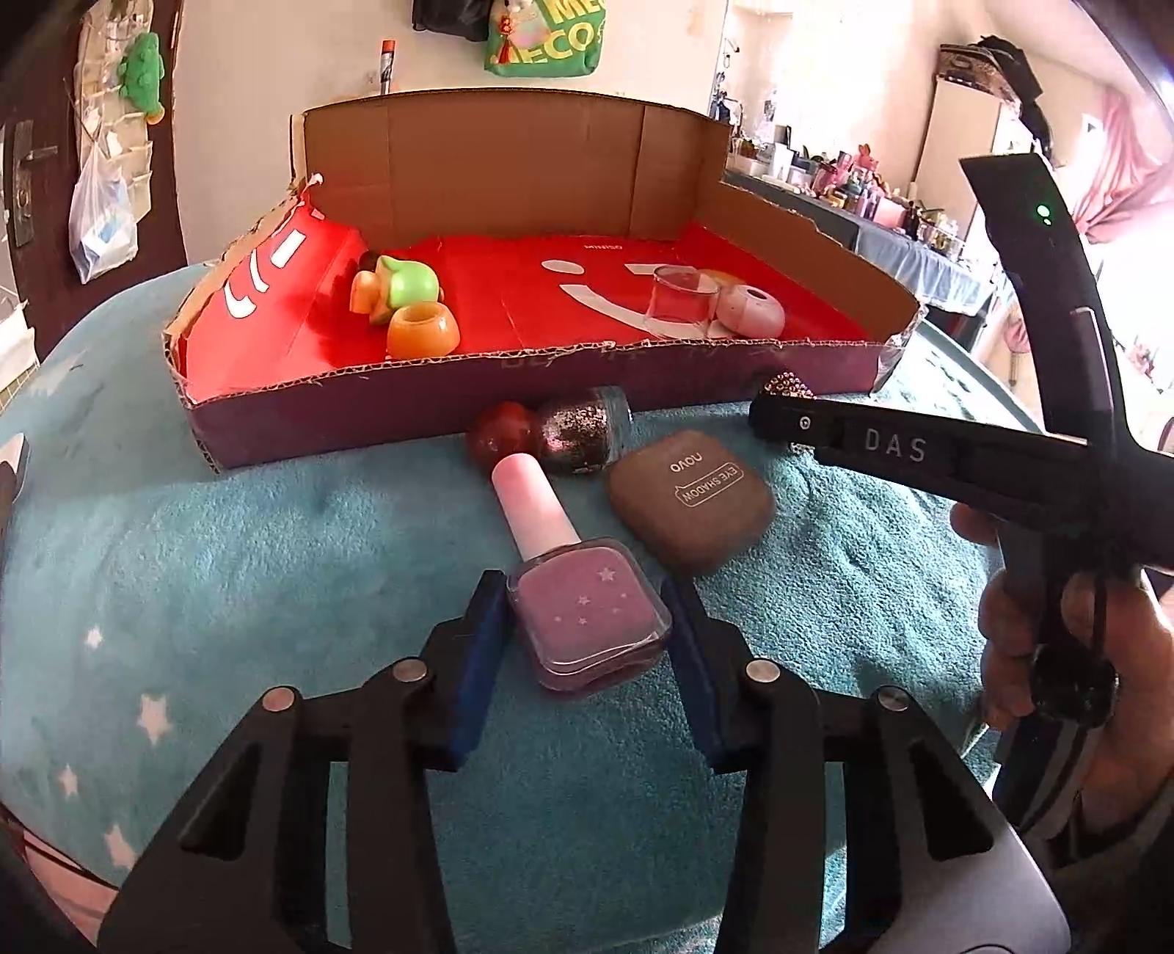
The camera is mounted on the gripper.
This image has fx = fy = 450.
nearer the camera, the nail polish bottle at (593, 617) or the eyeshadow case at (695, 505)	The nail polish bottle
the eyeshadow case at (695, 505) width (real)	47 mm
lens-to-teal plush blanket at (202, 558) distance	111 mm
